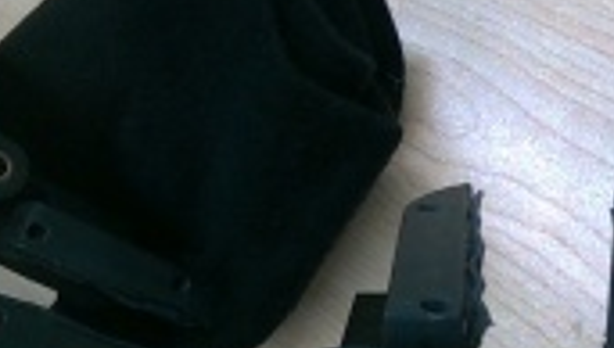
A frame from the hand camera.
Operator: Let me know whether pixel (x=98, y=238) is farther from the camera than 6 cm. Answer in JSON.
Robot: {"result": true}
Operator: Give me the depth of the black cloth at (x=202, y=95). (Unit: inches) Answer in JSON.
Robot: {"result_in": 5.6}
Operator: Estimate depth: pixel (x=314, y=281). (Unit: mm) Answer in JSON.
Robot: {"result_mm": 168}
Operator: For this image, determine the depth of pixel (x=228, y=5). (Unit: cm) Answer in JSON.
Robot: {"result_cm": 13.8}
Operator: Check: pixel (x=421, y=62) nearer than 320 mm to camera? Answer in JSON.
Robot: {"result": true}
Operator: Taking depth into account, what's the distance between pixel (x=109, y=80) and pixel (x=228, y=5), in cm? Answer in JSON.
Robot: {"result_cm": 2.6}
